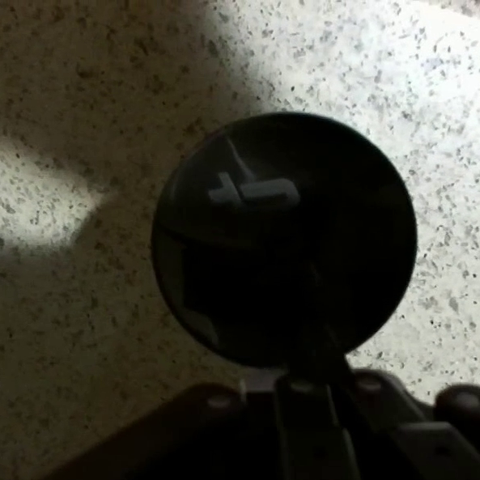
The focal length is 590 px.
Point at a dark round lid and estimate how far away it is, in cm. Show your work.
Pixel: (285, 235)
Edge pixels: (154, 264), (413, 211)
Size in the image = √((413 - 154)² + (264 - 211)²) = 264 px
Physical size ≈ 7.5 cm
Distance = focal length × physical size / size in the image = 590 × 7.5 / 264 = 16.8 cm
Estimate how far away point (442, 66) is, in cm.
34.9
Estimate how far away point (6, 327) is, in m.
0.428
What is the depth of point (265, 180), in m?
0.168
